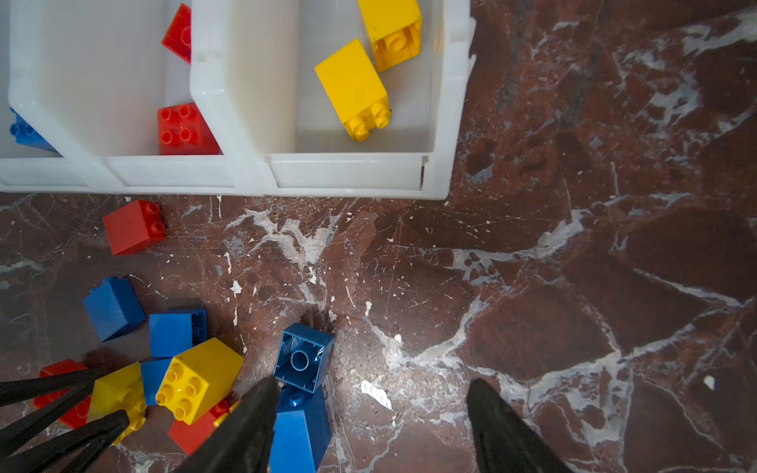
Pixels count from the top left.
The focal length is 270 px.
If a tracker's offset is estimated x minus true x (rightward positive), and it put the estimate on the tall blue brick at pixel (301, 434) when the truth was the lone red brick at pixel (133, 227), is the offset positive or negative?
positive

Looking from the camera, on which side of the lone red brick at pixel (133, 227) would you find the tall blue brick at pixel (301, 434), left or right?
right

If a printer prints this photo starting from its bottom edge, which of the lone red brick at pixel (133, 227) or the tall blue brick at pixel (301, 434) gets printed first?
the tall blue brick

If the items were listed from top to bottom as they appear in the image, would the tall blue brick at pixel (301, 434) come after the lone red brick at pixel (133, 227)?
yes

